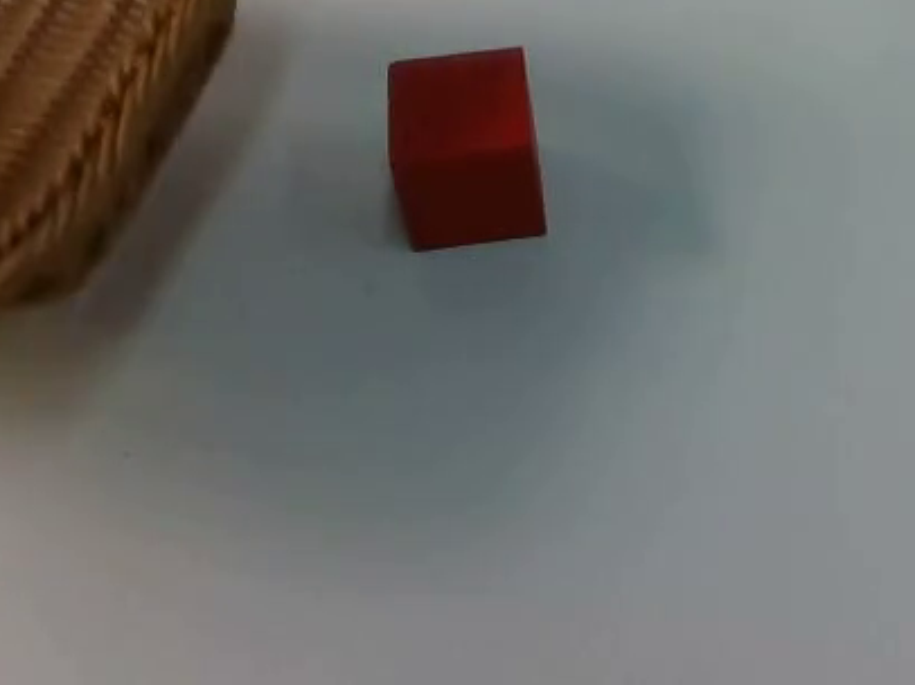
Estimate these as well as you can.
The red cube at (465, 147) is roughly 49 mm across.
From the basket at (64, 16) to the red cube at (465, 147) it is 209 mm.
